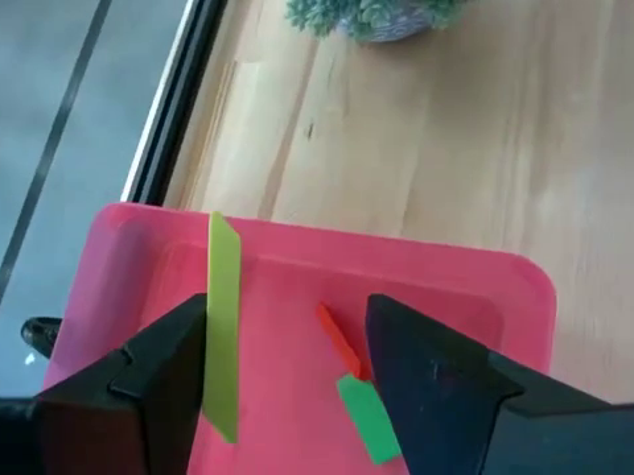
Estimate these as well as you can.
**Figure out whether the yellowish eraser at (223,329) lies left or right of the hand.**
left

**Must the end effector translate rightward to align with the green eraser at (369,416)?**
Yes.

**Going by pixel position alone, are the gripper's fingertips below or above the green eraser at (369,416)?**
Above.

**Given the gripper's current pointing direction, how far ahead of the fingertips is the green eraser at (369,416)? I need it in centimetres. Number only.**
9.5

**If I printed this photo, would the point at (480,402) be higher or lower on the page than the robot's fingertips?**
Lower.

